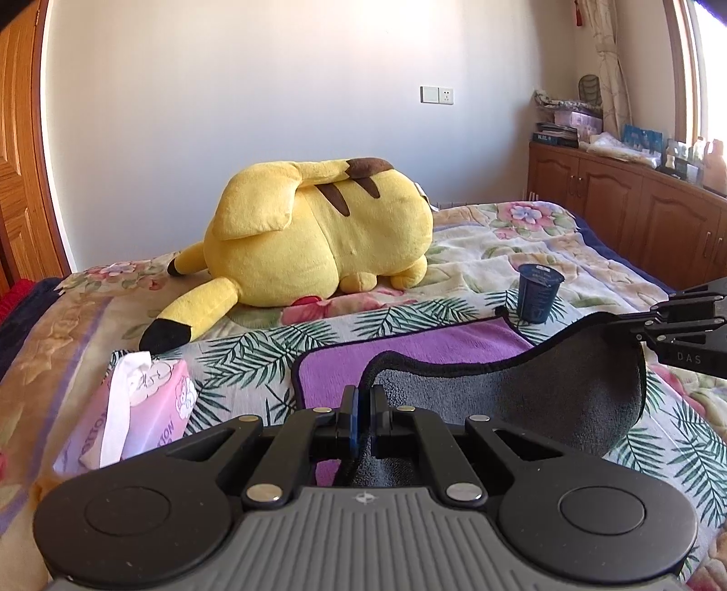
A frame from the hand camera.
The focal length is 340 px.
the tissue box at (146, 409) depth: 0.23 m
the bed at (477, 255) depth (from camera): 0.69 m
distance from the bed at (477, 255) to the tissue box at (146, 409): 0.66 m
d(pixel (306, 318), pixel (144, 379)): 0.27 m
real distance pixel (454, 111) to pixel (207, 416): 1.65 m
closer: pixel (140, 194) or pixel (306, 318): Pixel (306, 318)
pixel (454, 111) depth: 1.40 m
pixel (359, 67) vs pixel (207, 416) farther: Pixel (359, 67)
